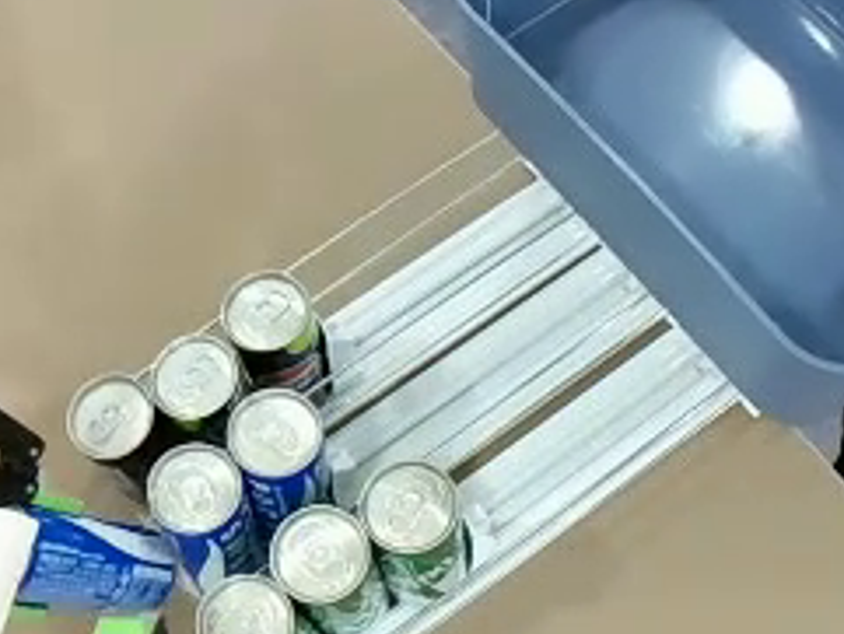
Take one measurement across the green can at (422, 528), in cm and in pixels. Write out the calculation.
Real size ~ 4.9 cm
Edges: (371, 546), (460, 516)
Size in pixels = sqrt((460 - 371)**2 + (546 - 516)**2) = 94 px
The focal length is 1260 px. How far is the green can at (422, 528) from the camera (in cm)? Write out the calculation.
Distance from the camera = focal length * real size / size in pixels = 1260 * 4.9 / 94 = 65.7 cm
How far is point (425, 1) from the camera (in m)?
2.07
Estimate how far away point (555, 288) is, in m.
0.85
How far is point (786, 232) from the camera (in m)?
0.64
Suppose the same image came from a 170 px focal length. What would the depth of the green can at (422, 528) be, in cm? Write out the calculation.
Distance from the camera = focal length * real size / size in pixels = 170 * 4.9 / 94 = 8.9 cm
